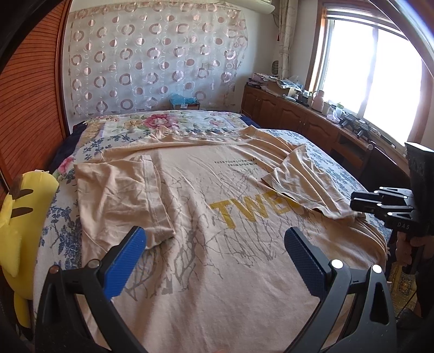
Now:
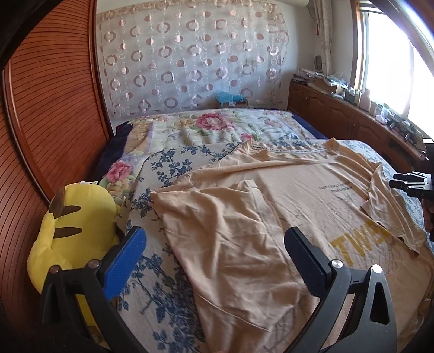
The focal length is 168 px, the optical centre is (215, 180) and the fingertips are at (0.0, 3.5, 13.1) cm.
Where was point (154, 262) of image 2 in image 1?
[66, 212]
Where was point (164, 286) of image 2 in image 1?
[67, 227]
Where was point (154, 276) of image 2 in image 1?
[63, 221]
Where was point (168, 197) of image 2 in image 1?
[83, 167]
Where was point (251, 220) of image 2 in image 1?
[134, 181]
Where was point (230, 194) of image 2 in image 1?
[126, 164]
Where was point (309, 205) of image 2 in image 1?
[196, 174]
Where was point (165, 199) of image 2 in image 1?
[81, 168]
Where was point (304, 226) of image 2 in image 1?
[182, 189]
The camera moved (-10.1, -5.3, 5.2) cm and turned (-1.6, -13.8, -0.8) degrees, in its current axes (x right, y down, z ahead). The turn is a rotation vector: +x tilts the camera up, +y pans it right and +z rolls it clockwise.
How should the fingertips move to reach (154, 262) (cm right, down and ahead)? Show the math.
In image 1: (66, 212)
Lens distortion: large, but it mostly cancels out here
With the camera's turn undone = (66, 212) rotated by (1.6, 13.8, 0.8) degrees = (127, 201)
Disparity in y = 201 - 262 = -61 px
Pixels from centre = 201 - 180 = 21 px
Depth = (focal length × move down - pixels from centre × move ahead) / disparity = (168 × (-5.3) - 21 × 5.2) / (-61) = (-890.4 - 109.2) / (-61) = -999.6 / (-61) = 16.4 cm
Right of the camera ≈ -6.9 cm
Down from the camera ≈ 9.3 cm
Offset = (right, down, depth) - fingertips = (-6.9, 9.3, 16.4) - (0.0, 3.5, 13.1) = (-6.9, 5.8, 3.3) cm
Between the fingers? no
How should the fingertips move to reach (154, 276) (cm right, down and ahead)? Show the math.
In image 1: (63, 221)
Lens distortion: large, but it mostly cancels out here
With the camera's turn undone = (63, 221) rotated by (1.6, 13.8, 0.8) degrees = (125, 208)
Disparity in y = 208 - 276 = -68 px
Pixels from centre = 208 - 180 = 28 px
Depth = (focal length × move down - pixels from centre × move ahead) / disparity = (168 × (-5.3) - 28 × 5.2) / (-68) = (-890.4 - 145.6) / (-68) = -1036 / (-68) = 15.2 cm
Right of the camera ≈ -6.7 cm
Down from the camera ≈ 10.5 cm
Offset = (right, down, depth) - fingertips = (-6.7, 10.5, 15.2) - (0.0, 3.5, 13.1) = (-6.7, 7.0, 2.1) cm
Between the fingers? no
